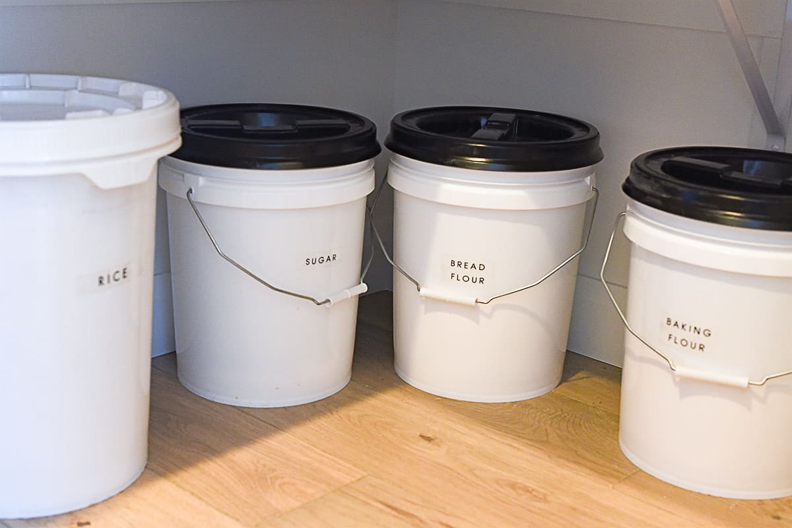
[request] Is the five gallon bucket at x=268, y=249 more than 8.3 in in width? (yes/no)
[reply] Yes.
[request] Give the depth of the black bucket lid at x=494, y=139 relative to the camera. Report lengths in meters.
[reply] That's 2.19 m.
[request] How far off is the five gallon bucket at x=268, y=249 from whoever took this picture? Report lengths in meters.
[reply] Approximately 2.11 m.
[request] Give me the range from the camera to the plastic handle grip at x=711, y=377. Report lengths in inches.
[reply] 77 in from the camera.
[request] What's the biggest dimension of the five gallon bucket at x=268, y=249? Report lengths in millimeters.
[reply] I'd say 429 mm.
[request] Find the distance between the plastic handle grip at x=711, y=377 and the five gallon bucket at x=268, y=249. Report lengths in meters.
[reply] ~0.63 m
